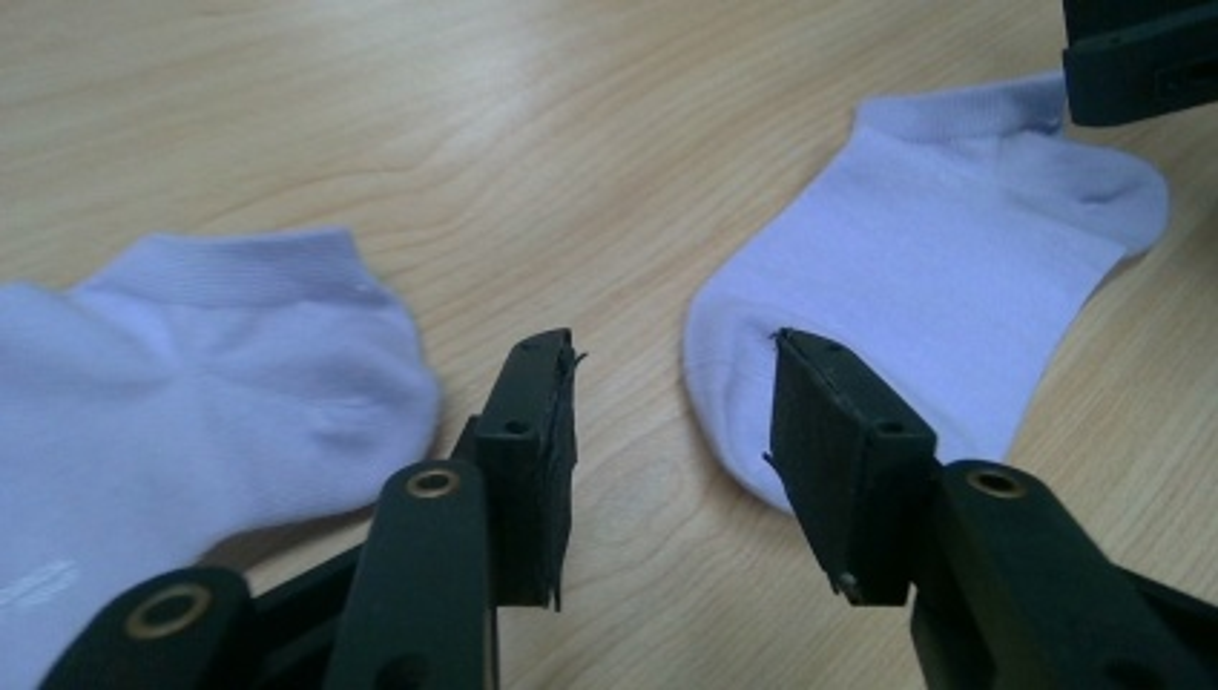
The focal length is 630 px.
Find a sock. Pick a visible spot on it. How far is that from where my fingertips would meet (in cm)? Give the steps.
Where the fingertips would meet: pixel (662, 386), depth ≈ 11.4 cm
Sock: pixel (937, 254), depth ≈ 18.2 cm
Forward = object depth - fingertip depth = 18.2 - 11.4 = 6.8 cm
Right of the fingertips ≈ 8.6 cm
Down from the fingertips ≈ -3.4 cm
Distance = √(forward² + right² + down²) = √(6.8² + 8.6² + (-3.4)²) = 11.5 cm
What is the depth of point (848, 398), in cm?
7.9
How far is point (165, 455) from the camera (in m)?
0.125
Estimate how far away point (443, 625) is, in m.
0.050
